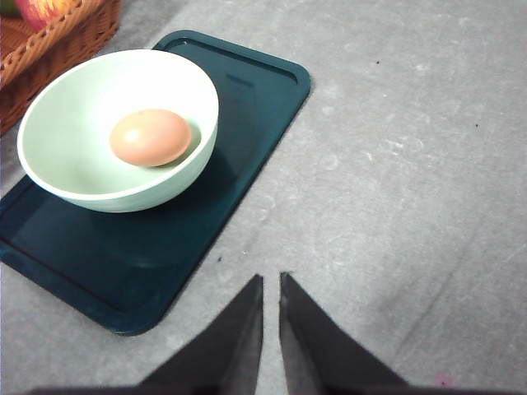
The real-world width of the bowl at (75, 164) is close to 5.1 in.
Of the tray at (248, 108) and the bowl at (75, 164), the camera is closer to the bowl.
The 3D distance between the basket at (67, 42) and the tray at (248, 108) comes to 6.6 in.
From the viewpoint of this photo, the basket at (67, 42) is 12.9 in away.
